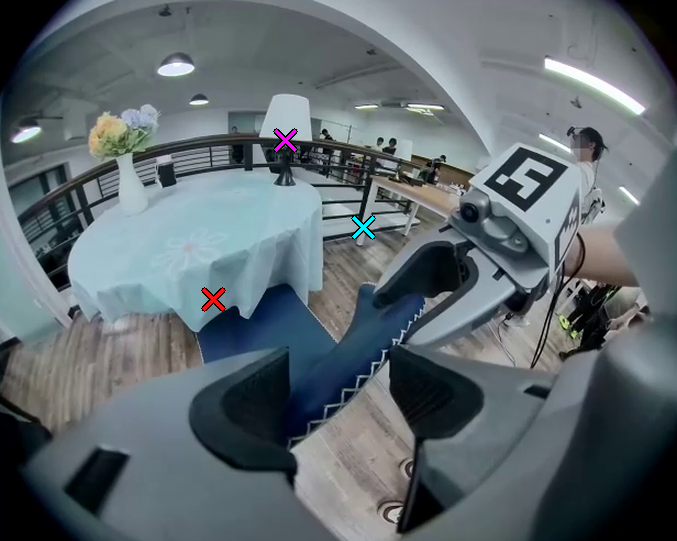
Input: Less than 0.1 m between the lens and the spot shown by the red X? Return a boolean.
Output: False
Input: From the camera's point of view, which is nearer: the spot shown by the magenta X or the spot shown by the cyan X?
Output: The spot shown by the magenta X
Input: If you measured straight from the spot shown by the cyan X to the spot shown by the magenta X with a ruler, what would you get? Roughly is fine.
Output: Around 1.28 m
